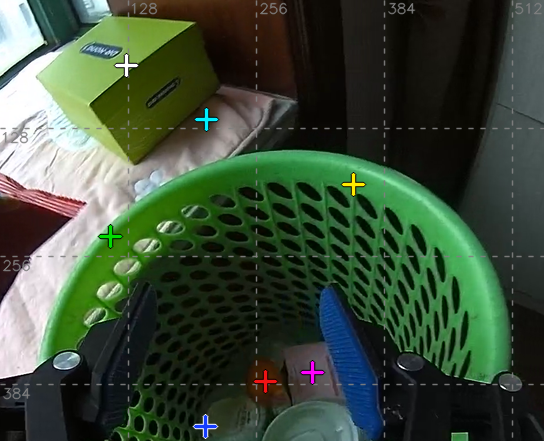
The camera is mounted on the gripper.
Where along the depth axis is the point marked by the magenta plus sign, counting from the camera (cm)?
33.7 centimetres
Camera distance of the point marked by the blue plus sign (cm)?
31.2 centimetres
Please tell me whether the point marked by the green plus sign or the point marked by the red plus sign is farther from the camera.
the point marked by the red plus sign
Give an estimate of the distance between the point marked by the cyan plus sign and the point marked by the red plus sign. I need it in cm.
27.1 centimetres
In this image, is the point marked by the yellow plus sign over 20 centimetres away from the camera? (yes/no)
yes
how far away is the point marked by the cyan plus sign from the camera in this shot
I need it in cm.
36.5 centimetres
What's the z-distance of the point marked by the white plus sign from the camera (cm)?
30.2 centimetres
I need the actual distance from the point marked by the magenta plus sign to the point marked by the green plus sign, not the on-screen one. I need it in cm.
22.9 centimetres
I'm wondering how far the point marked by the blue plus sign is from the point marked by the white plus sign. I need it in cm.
36.0 centimetres
